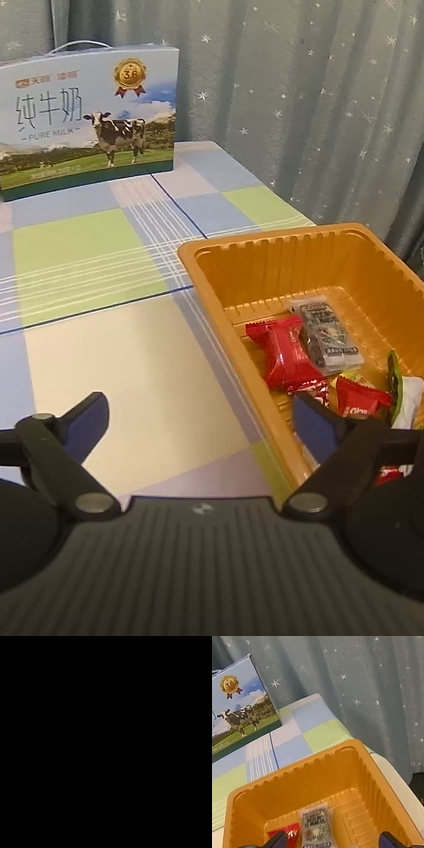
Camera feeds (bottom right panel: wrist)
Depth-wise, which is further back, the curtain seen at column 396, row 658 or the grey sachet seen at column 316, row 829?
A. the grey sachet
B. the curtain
B.
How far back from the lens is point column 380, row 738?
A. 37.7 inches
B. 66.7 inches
A.
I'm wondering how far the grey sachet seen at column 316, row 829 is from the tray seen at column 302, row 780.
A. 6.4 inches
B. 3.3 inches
B.
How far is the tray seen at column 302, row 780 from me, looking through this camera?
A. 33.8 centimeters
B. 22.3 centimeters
A.
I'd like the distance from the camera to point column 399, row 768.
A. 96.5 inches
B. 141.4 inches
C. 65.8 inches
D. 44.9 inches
D.
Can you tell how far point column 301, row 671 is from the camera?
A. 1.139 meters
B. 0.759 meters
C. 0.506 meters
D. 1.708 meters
B.
